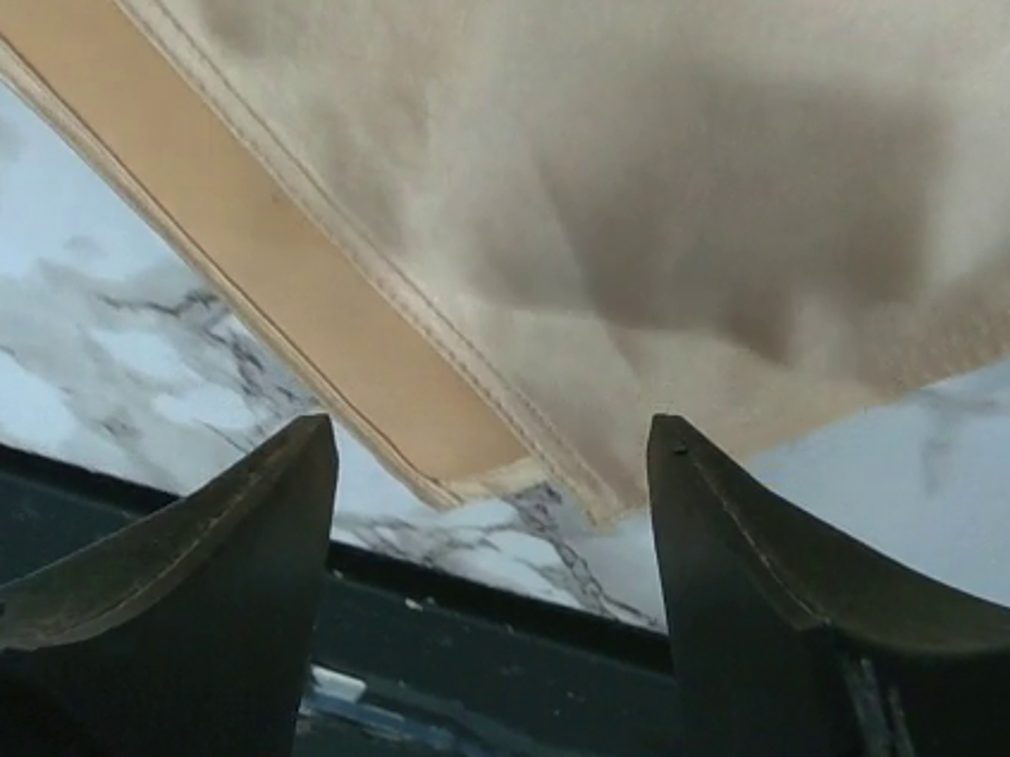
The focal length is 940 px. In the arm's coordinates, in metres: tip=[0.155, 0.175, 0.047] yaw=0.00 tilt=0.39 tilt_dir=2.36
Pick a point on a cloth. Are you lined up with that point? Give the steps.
Cloth: at (750, 84)
Going straight down, the gripper lands at: (546, 319)
Error right in the picture: about 0.032 m
Error up in the picture: about 0.050 m
Picture right, in the arm's axes = (cos(yaw), sin(yaw)) = (cos(0.00), sin(0.00)) = (1.000, 0.000)
Picture up, in the arm's axes = (-sin(yaw), cos(yaw)) = (0.000, 1.000)
Move = error right * picture right + error up * picture up = 0.032 * (1.000, 0.000) + 0.050 * (0.000, 1.000) = (0.032, 0.050) m
New position = tip + move = (0.155, 0.175) + (0.032, 0.050) = (0.187, 0.225) m
Distance to move = sqrt(0.032^2 + 0.050^2) = 0.059 m
Lined up (within 0.02 m)? 0.059 >= 0.02, so no
